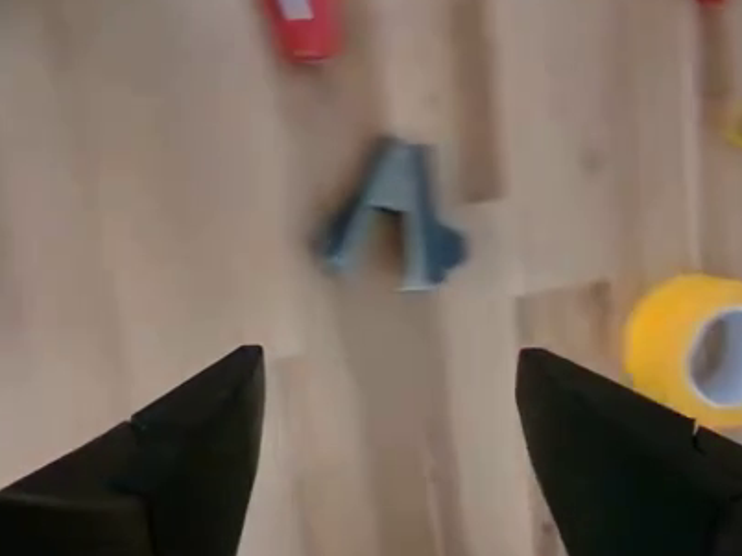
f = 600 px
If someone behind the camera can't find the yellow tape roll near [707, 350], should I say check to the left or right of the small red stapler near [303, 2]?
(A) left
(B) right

(B)

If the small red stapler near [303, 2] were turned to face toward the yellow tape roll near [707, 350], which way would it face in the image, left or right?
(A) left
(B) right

(B)

